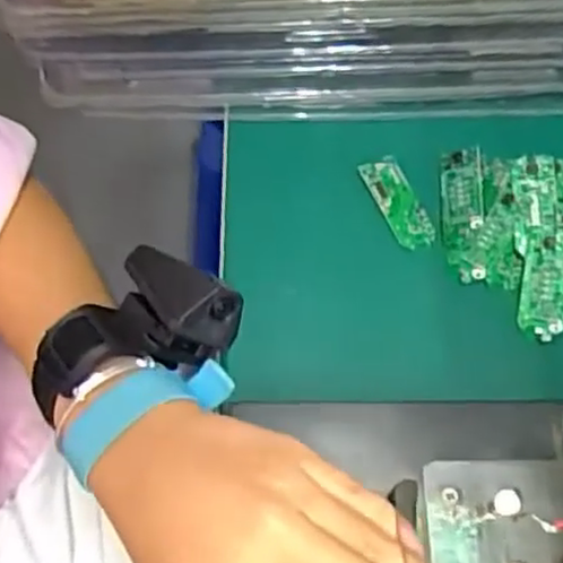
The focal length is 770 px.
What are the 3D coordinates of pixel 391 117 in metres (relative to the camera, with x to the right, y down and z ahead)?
(0.067, -0.101, 0.464)

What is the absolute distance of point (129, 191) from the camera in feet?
2.538

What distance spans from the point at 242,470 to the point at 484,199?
0.728ft

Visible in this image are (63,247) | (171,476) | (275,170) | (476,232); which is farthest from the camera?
(275,170)

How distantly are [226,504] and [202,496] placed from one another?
10mm

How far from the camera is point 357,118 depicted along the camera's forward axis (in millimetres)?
465

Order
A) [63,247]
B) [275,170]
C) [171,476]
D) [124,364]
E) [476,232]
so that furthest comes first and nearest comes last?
[275,170] → [476,232] → [63,247] → [124,364] → [171,476]

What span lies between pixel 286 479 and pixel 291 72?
0.792 ft

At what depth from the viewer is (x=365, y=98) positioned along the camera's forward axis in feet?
1.489

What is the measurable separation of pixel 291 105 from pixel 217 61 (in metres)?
0.057

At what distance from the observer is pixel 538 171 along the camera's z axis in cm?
42.7

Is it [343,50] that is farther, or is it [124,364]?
[343,50]

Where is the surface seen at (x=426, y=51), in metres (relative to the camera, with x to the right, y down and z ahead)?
(0.081, -0.129, 0.422)

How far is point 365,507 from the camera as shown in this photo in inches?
11.65

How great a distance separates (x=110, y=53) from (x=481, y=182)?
0.220 metres

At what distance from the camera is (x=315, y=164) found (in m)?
0.463

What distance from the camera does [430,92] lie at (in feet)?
1.477

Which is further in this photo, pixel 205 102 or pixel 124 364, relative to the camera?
pixel 205 102

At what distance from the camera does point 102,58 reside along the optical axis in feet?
1.380

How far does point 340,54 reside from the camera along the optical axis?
0.424 metres

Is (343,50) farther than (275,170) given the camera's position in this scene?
No

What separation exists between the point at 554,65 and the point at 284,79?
6.11 inches

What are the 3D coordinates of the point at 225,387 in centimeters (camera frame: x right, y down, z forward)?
(-2.6, 4.8, 35.5)
